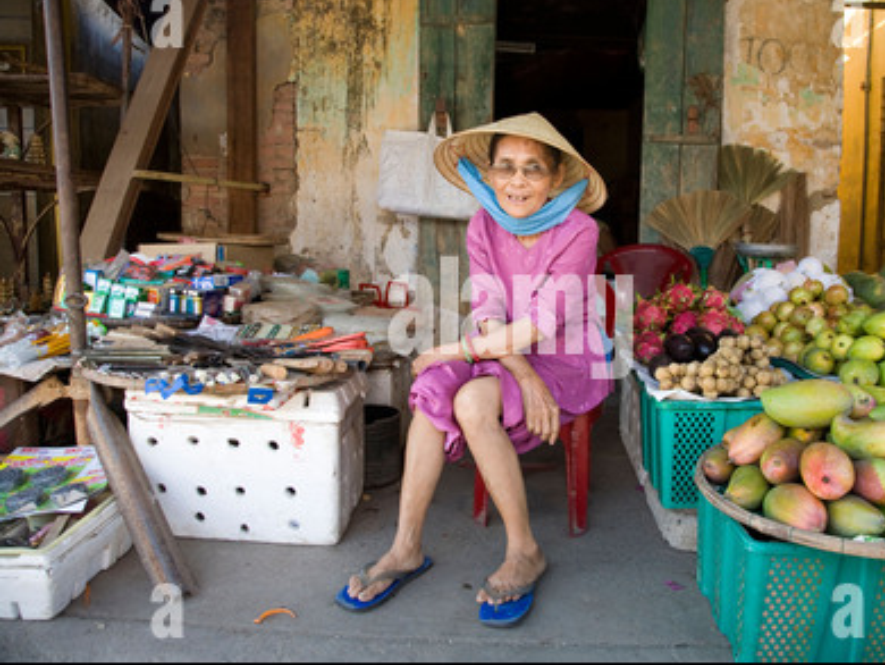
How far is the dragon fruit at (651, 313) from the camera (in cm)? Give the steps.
Opposite edges: (634, 315), (667, 315)
Real span ≈ 13.8 cm
Span in the image = 667 - 634 = 33 px
Focal length ≈ 710 px
Depth = focal length · real span / span in the image = 710 · 13.8 / 33 = 296.9 cm
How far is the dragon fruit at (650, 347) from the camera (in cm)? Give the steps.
Opposite edges: (648, 330), (648, 364)
Real span ≈ 13.5 cm
Span in the image = 364 - 330 = 34 px
Depth = focal length · real span / span in the image = 710 · 13.5 / 34 = 281.9 cm
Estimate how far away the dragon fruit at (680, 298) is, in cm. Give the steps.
Opposite edges: (662, 298), (697, 298)
Real span ≈ 14.7 cm
Span in the image = 697 - 662 = 35 px
Depth = focal length · real span / span in the image = 710 · 14.7 / 35 = 298.2 cm
